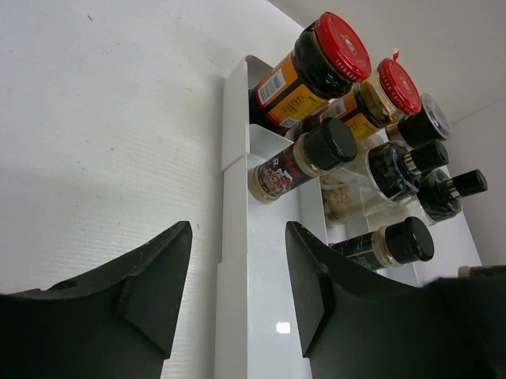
Prompt: Is the gap between the fingertips and the red-capped bottles at pixel (341, 43) smaller than 99 millimeters? True or false?
Response: false

